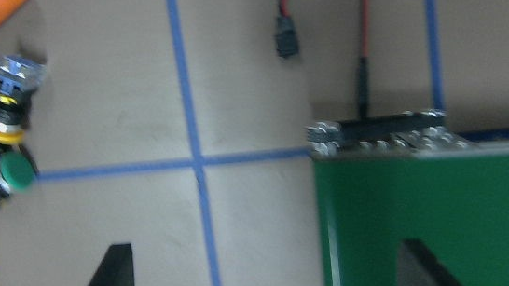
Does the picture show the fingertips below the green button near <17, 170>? Yes
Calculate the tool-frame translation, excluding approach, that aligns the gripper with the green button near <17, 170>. 0.223 meters left and 0.047 meters down
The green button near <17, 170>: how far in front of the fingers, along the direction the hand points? Roughly 0.261 meters
